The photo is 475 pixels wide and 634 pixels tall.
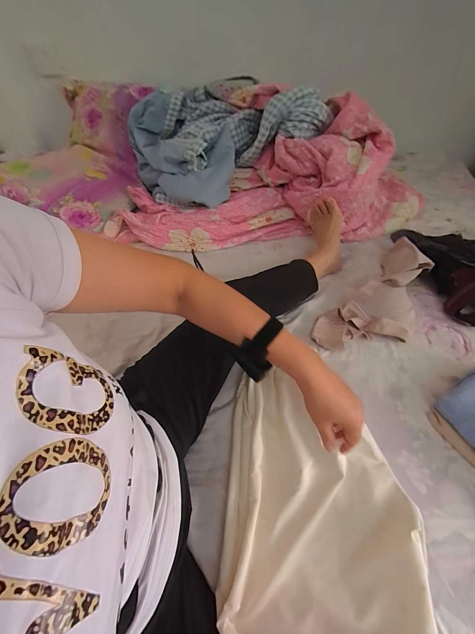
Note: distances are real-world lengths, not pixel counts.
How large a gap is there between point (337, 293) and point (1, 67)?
1299mm

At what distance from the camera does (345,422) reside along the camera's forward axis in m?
0.34

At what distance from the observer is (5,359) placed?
161 mm

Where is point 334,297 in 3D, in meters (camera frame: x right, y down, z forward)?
(0.255, -0.051, 0.689)

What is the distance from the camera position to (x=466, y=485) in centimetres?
45.2

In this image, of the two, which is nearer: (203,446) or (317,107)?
(203,446)

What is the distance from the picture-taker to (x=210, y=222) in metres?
0.80

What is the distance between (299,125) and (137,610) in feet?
3.22

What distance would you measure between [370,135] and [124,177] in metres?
0.76

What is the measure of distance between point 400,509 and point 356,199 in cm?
68.4

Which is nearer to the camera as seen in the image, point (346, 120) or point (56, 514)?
point (56, 514)

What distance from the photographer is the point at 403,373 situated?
57.1 centimetres

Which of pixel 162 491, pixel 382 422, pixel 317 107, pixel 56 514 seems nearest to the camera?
pixel 56 514

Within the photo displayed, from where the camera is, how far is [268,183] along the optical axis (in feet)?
2.60

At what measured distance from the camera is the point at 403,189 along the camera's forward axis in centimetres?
82.9

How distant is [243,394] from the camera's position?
0.55 metres

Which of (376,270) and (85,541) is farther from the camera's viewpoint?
(376,270)

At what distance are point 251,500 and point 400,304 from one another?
523 mm

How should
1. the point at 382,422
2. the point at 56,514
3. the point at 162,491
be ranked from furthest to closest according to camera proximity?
the point at 382,422 → the point at 162,491 → the point at 56,514

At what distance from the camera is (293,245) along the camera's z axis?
0.82 m

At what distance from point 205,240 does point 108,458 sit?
70.2 centimetres

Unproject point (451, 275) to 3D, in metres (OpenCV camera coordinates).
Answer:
(0.505, -0.097, 0.622)

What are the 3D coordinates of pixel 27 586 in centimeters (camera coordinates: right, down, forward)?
(-10.4, 13.3, 13.0)
